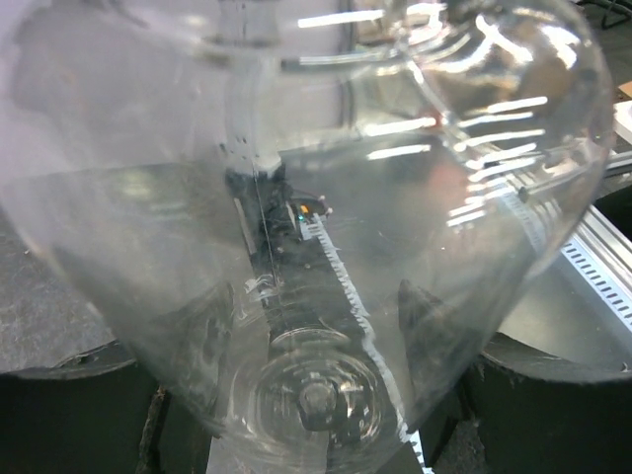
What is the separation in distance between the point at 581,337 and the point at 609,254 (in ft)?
0.580

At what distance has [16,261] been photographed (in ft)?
1.878

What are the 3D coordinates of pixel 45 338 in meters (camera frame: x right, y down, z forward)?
(-0.359, 0.129, 0.499)

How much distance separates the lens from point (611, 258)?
61.1 centimetres

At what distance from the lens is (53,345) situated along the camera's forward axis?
49.3cm

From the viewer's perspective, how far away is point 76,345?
0.494m

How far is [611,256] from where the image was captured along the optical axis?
24.09 inches

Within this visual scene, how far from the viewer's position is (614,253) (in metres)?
0.616

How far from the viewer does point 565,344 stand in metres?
0.520

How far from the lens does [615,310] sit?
551 millimetres

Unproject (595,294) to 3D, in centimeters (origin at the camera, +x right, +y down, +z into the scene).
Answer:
(41.1, 8.3, 57.2)

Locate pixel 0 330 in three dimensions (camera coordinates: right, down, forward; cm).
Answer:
(-42.2, 12.0, 50.3)

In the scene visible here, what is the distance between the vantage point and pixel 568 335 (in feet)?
1.735
